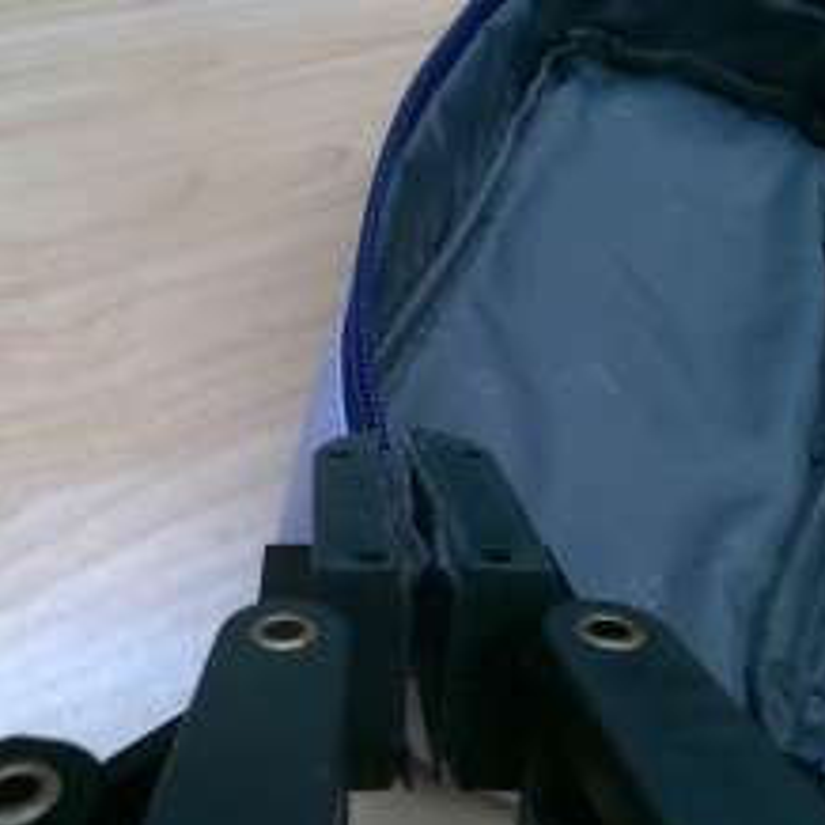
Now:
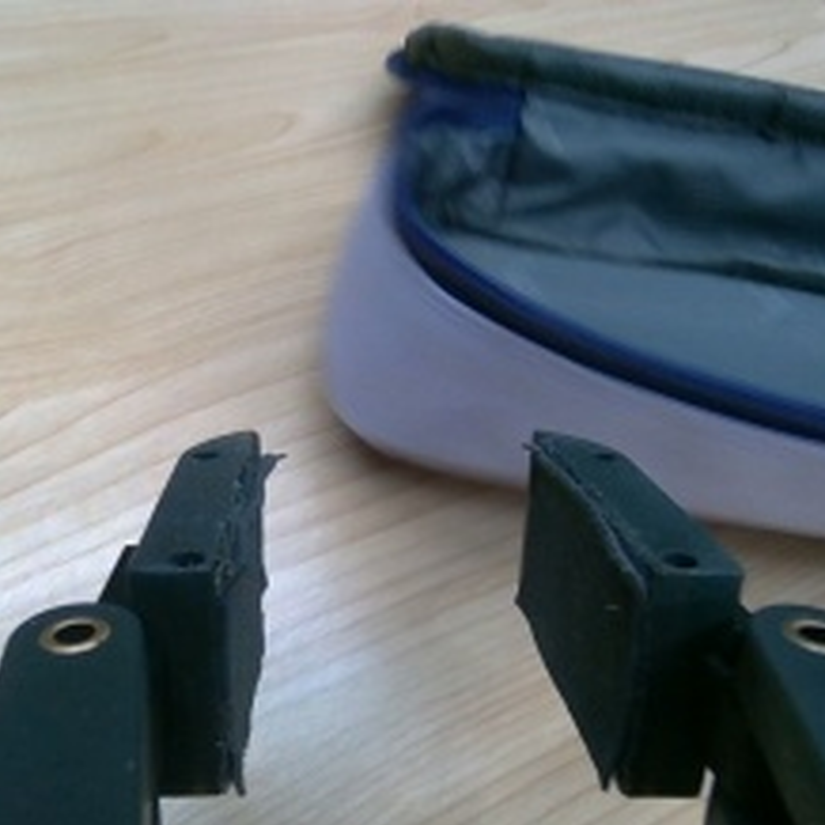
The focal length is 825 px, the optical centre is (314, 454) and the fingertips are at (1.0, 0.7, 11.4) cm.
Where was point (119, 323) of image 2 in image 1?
[140, 404]
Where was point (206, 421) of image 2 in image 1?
[217, 520]
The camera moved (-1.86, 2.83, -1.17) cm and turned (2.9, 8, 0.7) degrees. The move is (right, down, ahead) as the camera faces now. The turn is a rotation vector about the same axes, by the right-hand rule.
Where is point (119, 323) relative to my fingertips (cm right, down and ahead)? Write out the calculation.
In image 1: (140, 404)
Lens distortion: small
Without the rotation = (140, 404) rotated by (-2.9, -8, -0.7) degrees = (15, 448)
Shift in y = 448 - 323 = 125 px
Pixels from centre = 448 - 454 = -6 px
Depth = (focal length * move down - pixels from centre * move ahead) / shift = (825 * 2.83 - (-6) * (-1.17)) / 125 = (2334.75 - 7.02) / 125 = 2327.73 / 125 = 18.6 cm
Right of the camera = (x - centre x) * depth / focal length = (119 - 314) * 18.6 / 825 = -4.4 cm
Down from the camera = (y - centre y) * depth / focal length = (323 - 454) * 18.6 / 825 = -3.0 cm
Offset = (right, down, depth) - fingertips = (-4.4, -3.0, 18.6) - (1.0, 0.7, 11.4) = (-5.4, -3.7, 7.2) cm
Between the fingers? no
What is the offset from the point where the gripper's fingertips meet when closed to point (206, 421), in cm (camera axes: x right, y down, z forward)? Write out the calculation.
In image 1: (217, 520)
Lens distortion: small
Without the rotation = (217, 520) rotated by (-2.9, -8, -0.7) degrees = (98, 567)
Shift in y = 567 - 421 = 146 px
Pixels from centre = 567 - 454 = 113 px
Depth = (focal length * move down - pixels from centre * move ahead) / shift = (825 * 2.83 - 113 * (-1.17)) / 146 = (2334.75 - (-132.21)) / 146 = 2466.96 / 146 = 16.9 cm
Right of the camera = (x - centre x) * depth / focal length = (206 - 314) * 16.9 / 825 = -2.2 cm
Down from the camera = (y - centre y) * depth / focal length = (421 - 454) * 16.9 / 825 = -0.7 cm
Offset = (right, down, depth) - fingertips = (-2.2, -0.7, 16.9) - (1.0, 0.7, 11.4) = (-3.2, -1.4, 5.5) cm
Between the fingers? no
